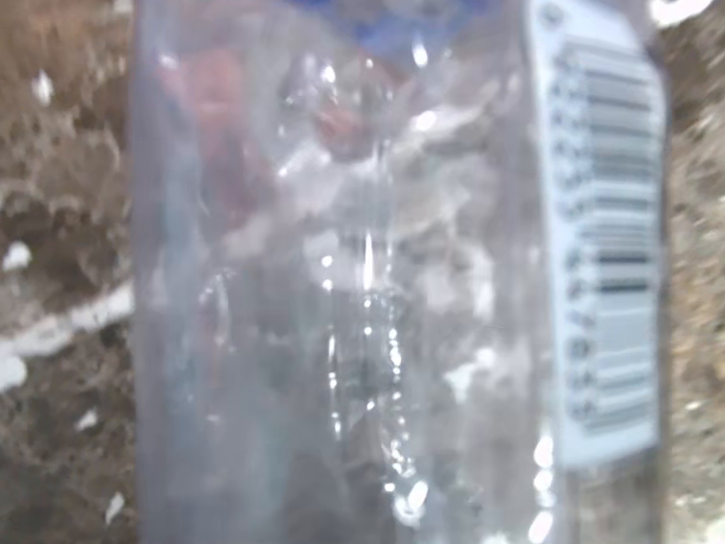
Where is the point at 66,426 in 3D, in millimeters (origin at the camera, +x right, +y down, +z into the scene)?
(-55, 28, 123)

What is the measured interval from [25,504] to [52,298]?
0.04 meters

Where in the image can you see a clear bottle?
(388, 292)

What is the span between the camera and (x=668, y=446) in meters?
0.14

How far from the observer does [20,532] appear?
11.9 centimetres

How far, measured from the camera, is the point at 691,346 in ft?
0.46

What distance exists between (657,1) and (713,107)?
27mm

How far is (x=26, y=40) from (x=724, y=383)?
0.16m

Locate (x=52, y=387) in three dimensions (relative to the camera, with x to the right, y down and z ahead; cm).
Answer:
(-5.8, 2.1, 12.4)

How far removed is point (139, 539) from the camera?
0.12 m

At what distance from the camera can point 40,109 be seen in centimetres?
13.2

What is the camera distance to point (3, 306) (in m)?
0.12

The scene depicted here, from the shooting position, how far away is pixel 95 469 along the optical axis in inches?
4.81

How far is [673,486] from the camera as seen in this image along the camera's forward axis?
0.14 metres
